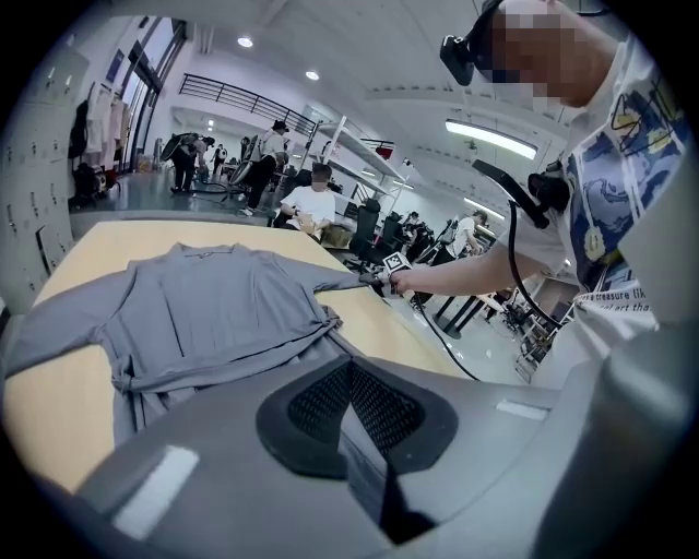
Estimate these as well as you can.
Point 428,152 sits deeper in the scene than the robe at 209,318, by 2.81 meters.
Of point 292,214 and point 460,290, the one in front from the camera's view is point 460,290.
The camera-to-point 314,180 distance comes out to 1.54 meters.
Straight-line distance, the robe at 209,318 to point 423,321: 2.42 meters.
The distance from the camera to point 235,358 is 0.22 meters.
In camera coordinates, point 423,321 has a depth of 2.20 meters.
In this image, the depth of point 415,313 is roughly 2.30 meters.
